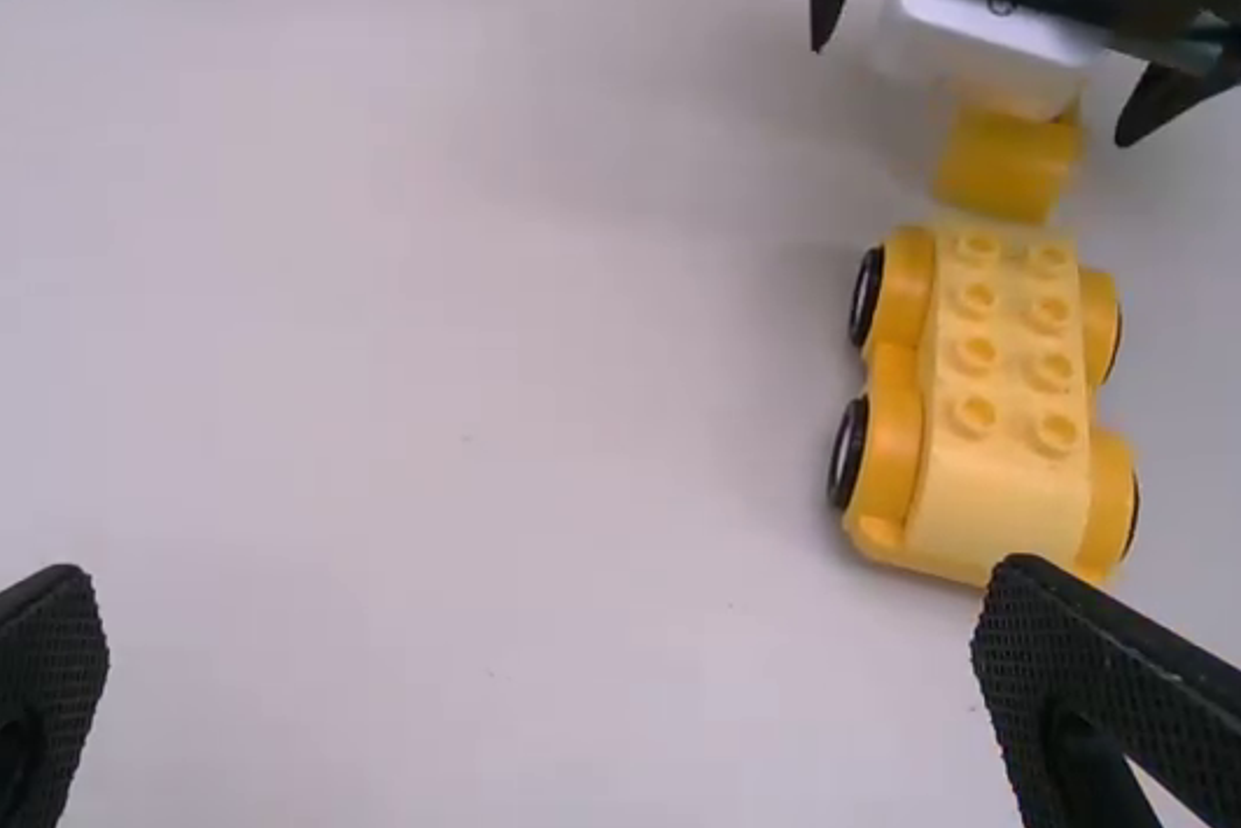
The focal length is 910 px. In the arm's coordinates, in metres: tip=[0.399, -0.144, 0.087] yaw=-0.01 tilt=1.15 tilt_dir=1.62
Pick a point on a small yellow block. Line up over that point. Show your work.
Small yellow block: pixel (1008, 164)
Going straight down, the gripper lands at: (609, 816)
Error right in the picture: about 0.127 m
Error up in the picture: about 0.163 m
Picture right, in the arm's axes = (cos(yaw), sin(yaw)) = (cos(-0.01), sin(-0.01)) = (1.000, -0.010)
Picture up, in the arm's axes = (-sin(yaw), cos(yaw)) = (0.010, 1.000)
Move = error right * picture right + error up * picture up = 0.127 * (1.000, -0.010) + 0.163 * (0.010, 1.000) = (0.129, 0.162) m
New position = tip + move = (0.399, -0.144) + (0.129, 0.162) = (0.528, 0.018) m
Length of the move = sqrt(0.129^2 + 0.162^2) = 0.207 m
Already lined up (within 0.02 m)? 0.207 >= 0.02, so no
